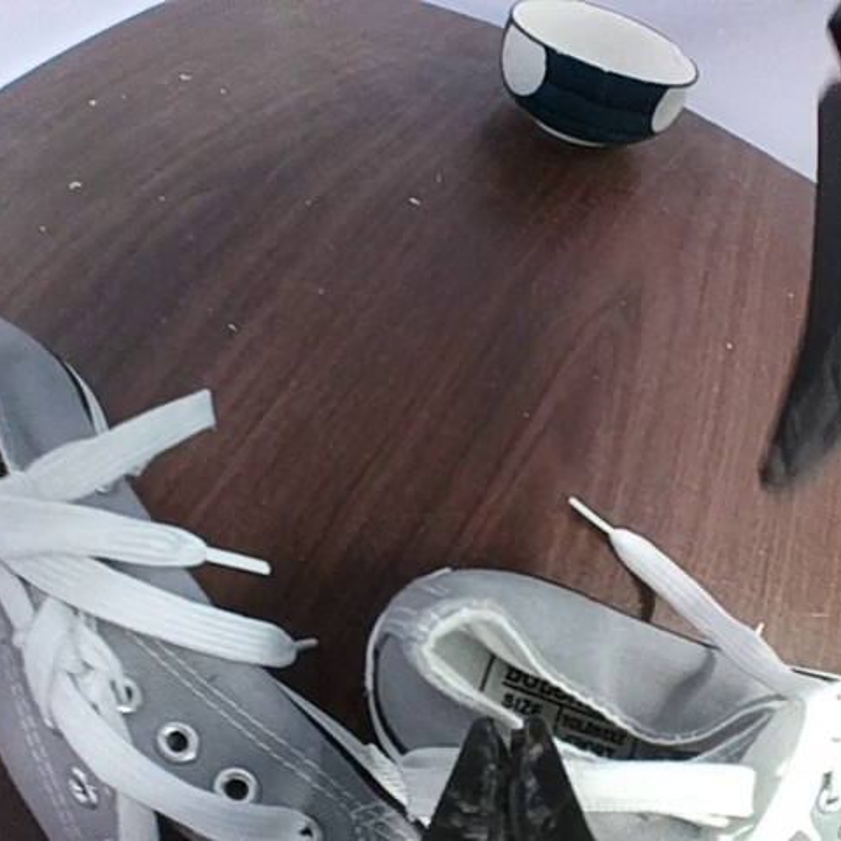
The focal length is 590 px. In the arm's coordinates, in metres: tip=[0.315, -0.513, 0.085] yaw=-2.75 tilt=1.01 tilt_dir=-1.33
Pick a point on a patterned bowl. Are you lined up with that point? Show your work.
Patterned bowl: at (598, 70)
Spot straight below the gripper: (451, 753)
Offset right in the image ~ 0.044 m
Offset up in the image ~ 0.283 m
Image right, in the arm's axes = (cos(yaw), sin(yaw)) = (cos(-2.75), sin(-2.75)) = (-0.924, -0.382)
Image up, in the arm's axes = (-sin(yaw), cos(yaw)) = (0.382, -0.924)
Move = offset right * image right + offset up * image up = 0.044 * (-0.924, -0.382) + 0.283 * (0.382, -0.924) = (0.067, -0.278) m
Goal = tip + move = (0.315, -0.513) + (0.067, -0.278) = (0.382, -0.791) m
Length of the move = sqrt(0.067**2 + (-0.278)**2) = 0.286 m
Lined up (within 0.02 m)? 0.286 >= 0.02, so no
